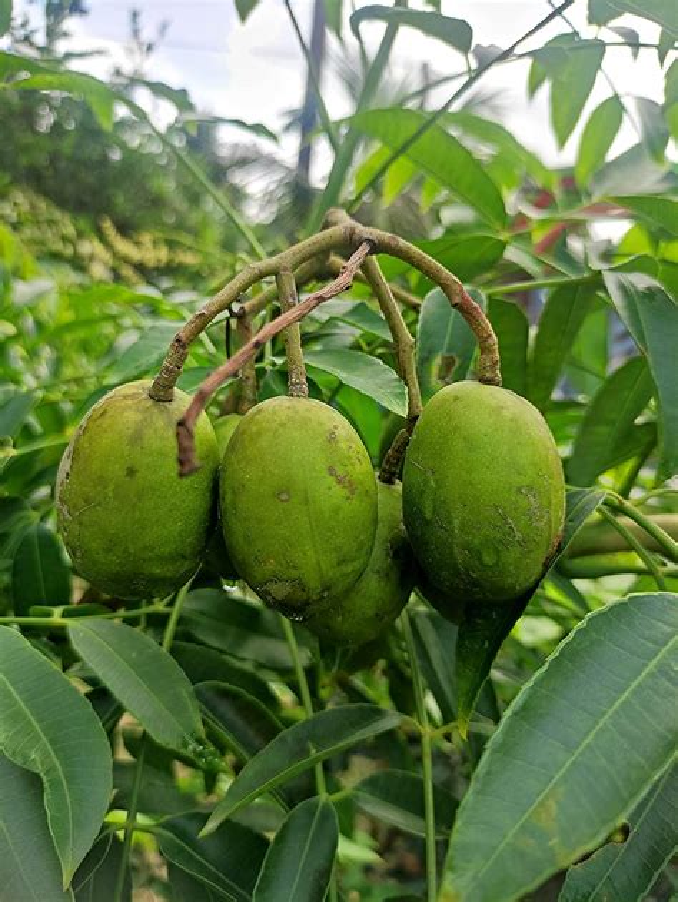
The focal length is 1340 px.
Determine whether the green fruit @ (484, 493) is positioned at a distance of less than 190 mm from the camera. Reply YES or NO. NO
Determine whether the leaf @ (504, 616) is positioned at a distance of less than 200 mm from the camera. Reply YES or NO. NO
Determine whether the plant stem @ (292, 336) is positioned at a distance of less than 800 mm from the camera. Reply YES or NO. YES
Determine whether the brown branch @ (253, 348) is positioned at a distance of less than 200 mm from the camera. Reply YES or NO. NO
